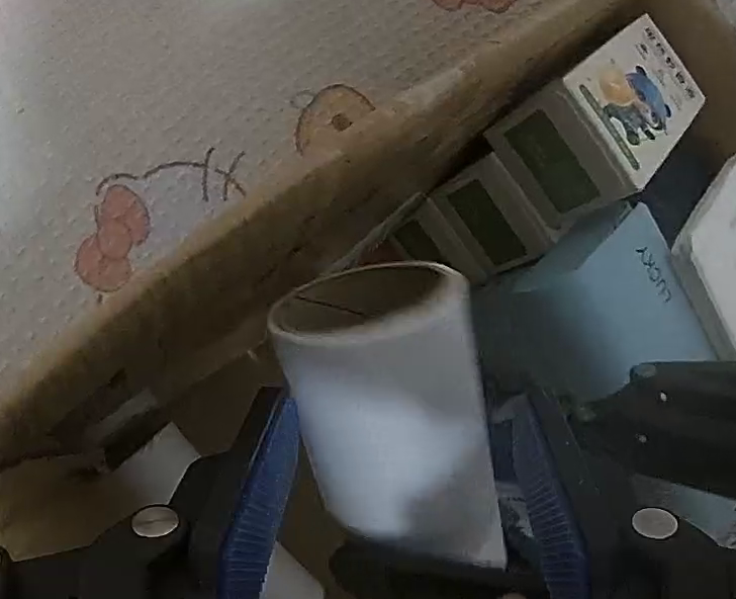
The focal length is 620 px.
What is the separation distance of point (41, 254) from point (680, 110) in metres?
0.291

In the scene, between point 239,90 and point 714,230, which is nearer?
point 714,230

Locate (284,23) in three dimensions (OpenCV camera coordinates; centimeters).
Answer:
(-5.0, -15.7, 33.3)

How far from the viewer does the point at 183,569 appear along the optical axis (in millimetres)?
81

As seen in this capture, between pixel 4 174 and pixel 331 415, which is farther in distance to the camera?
pixel 4 174

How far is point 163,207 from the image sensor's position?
0.300 m

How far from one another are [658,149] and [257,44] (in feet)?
0.743

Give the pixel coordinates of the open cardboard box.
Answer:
(227, 241)

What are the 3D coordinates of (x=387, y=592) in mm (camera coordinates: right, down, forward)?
(3, 65, 129)

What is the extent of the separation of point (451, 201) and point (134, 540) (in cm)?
19.1

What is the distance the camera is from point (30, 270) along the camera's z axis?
26.6 centimetres

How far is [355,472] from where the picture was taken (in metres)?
0.130

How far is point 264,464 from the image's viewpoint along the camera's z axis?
10.6cm

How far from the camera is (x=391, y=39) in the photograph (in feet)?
1.102

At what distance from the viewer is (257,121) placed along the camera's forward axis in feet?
1.068

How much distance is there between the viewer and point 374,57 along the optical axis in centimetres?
33.9

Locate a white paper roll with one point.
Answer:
(389, 413)

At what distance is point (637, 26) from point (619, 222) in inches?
3.46

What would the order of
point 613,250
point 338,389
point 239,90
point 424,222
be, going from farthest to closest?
1. point 239,90
2. point 424,222
3. point 613,250
4. point 338,389
